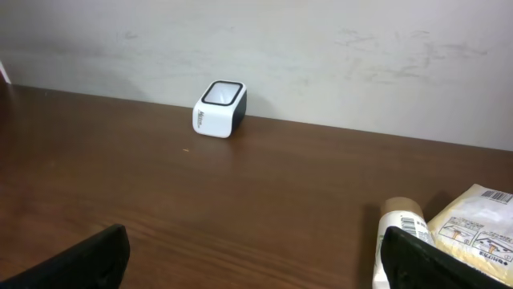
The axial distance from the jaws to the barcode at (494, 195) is 184 millimetres.
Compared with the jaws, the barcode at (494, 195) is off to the right.
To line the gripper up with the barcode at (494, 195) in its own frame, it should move 285 millimetres to the right and 112 millimetres down.
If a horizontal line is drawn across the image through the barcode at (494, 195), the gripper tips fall below it.
